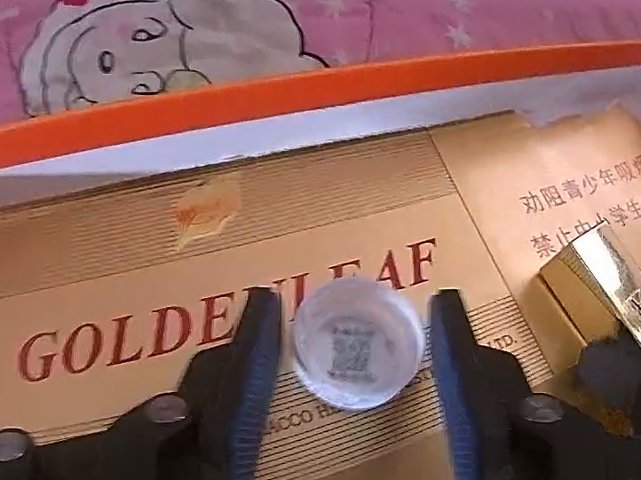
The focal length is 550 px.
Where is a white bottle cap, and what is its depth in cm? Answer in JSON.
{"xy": [357, 337], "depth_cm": 12.1}
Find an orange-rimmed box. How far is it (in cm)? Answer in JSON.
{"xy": [56, 157], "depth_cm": 11.8}
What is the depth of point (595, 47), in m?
0.173
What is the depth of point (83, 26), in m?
0.164
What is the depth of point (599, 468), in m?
0.063
